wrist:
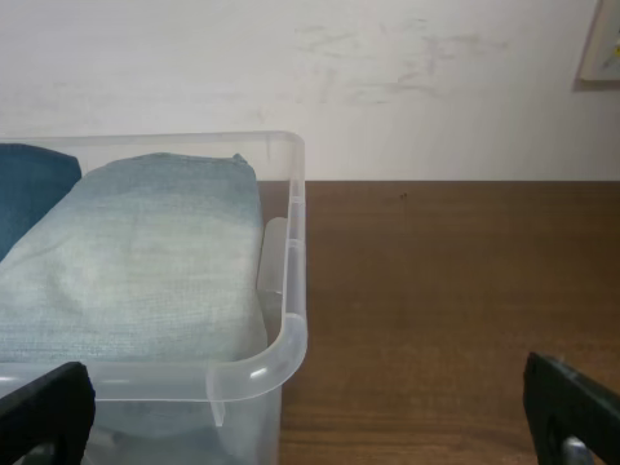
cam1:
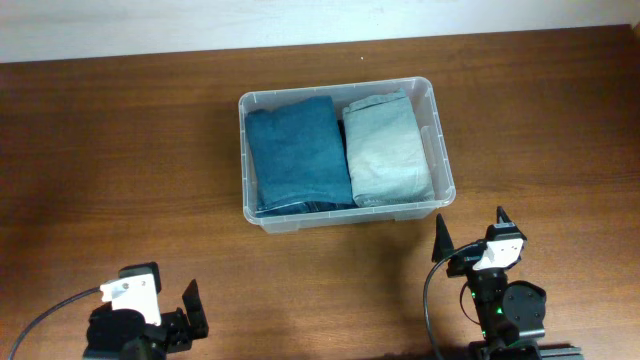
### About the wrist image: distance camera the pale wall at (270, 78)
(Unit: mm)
Approximately 569 mm

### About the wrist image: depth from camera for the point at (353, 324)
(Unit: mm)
Approximately 361 mm

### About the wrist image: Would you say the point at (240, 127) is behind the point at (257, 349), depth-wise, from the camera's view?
Yep

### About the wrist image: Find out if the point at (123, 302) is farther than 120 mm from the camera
Yep

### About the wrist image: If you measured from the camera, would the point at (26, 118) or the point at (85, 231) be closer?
The point at (85, 231)

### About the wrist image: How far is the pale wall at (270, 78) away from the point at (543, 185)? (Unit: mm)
Approximately 421 mm

